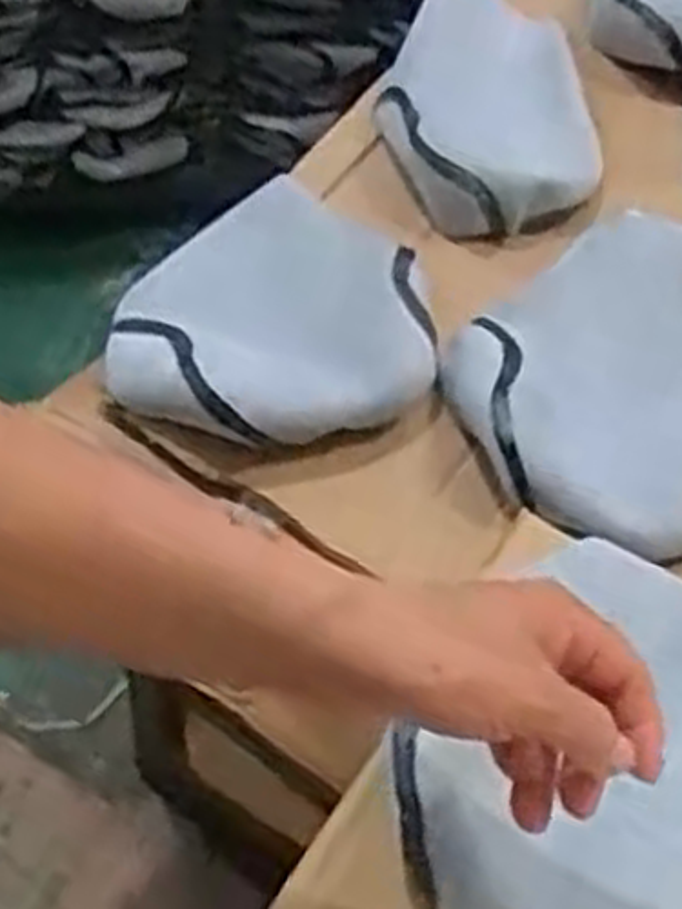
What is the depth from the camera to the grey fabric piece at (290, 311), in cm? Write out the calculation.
Opposite edges: (107, 336), (435, 336)
Physical size parallel to the image plane ~ 21.9 cm
Apparent size = 435 - 107 = 328 px
Focal length ~ 1330 px
Distance = focal length * physical size / apparent size = 1330 * 21.9 / 328 = 88.8 cm
